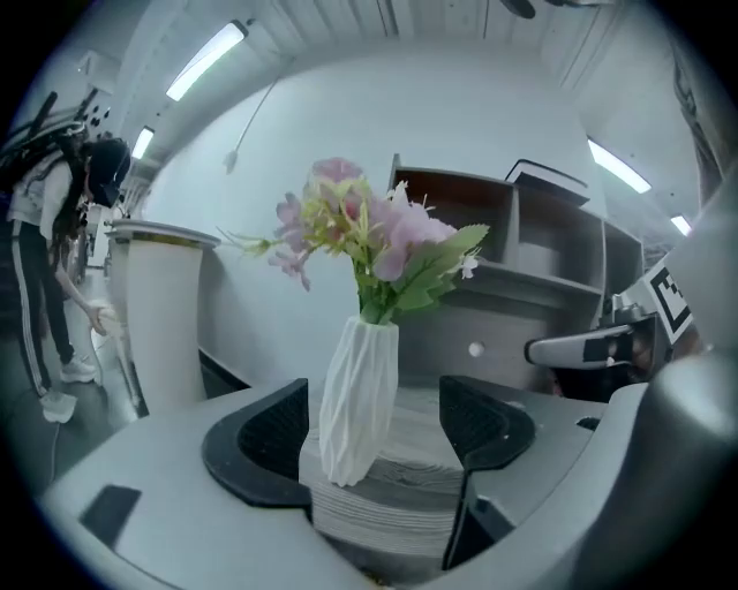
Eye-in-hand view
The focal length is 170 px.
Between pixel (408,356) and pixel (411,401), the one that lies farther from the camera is pixel (408,356).
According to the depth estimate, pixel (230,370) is 76 cm from the camera.
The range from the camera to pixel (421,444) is 24 cm.
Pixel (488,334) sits 46 cm from the camera.
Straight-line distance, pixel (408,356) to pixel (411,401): 16 cm.
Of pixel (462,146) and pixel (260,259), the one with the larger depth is pixel (260,259).
